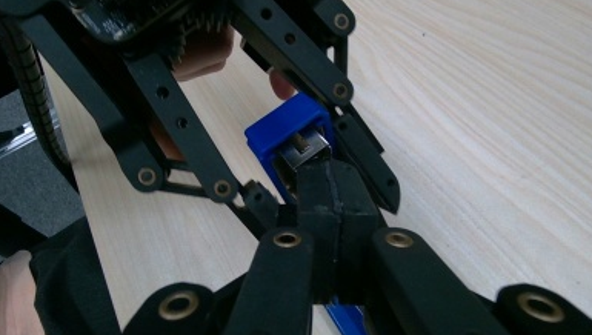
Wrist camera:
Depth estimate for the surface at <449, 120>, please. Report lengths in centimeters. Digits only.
23.9
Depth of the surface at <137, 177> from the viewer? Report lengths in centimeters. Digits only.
10.4
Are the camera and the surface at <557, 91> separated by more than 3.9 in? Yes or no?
Yes
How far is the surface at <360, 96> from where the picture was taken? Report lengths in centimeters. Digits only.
26.1
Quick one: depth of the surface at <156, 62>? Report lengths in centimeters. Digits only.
10.0
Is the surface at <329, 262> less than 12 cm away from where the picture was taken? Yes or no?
Yes
